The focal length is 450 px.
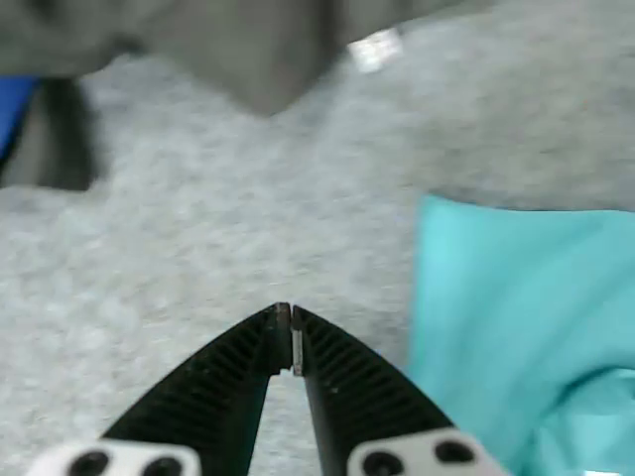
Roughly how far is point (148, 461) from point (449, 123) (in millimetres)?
160

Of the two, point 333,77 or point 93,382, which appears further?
point 93,382

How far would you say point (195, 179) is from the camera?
0.192 metres

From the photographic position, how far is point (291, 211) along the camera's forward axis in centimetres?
19.6

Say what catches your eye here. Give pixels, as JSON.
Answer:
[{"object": "teal shirt", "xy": [525, 297]}]

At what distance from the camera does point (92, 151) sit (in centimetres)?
18.7

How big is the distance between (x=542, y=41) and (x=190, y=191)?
0.151 m

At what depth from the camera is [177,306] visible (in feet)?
0.701

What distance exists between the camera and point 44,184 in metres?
0.167

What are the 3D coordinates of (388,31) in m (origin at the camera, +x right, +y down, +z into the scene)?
(0.030, -0.075, 0.167)

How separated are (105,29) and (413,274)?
15.3 cm

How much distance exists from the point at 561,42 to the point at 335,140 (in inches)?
3.64

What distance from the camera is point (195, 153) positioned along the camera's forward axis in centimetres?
18.8

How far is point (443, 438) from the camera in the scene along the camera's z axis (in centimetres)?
7.7

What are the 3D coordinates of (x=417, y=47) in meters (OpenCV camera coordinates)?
(0.042, -0.071, 0.173)

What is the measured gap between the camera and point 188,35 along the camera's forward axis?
133 millimetres

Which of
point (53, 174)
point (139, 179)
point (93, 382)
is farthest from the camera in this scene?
point (93, 382)
